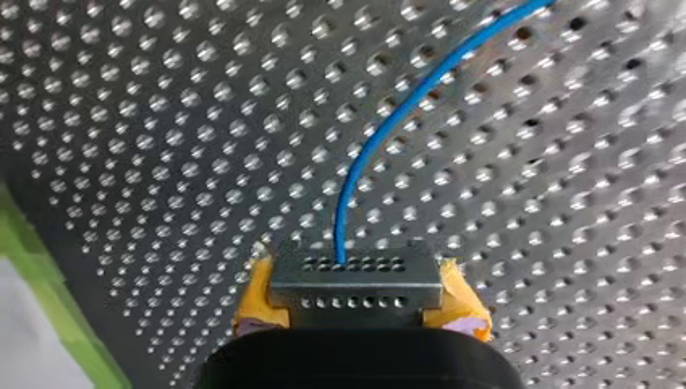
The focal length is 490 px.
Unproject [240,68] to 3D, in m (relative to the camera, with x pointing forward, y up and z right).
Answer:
(0.235, 0.067, -0.051)

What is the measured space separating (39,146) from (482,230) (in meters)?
0.264

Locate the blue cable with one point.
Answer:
[368,154]

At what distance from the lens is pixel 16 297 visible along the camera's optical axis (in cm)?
39.7

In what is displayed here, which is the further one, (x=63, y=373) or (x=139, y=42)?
(x=63, y=373)

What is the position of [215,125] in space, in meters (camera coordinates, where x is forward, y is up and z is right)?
(0.256, 0.043, -0.068)

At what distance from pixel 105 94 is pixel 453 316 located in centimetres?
23.2

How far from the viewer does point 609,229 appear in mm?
234

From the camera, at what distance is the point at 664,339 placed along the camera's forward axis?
262 mm

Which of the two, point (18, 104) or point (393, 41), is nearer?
point (393, 41)

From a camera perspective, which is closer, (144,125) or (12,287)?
(144,125)

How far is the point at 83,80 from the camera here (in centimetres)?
26.0

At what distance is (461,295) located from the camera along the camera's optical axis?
118mm

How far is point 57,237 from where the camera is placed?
0.339 meters

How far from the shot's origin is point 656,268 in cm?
23.9

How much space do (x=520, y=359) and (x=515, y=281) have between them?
62 mm

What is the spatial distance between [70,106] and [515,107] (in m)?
0.235

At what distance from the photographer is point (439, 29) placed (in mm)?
203
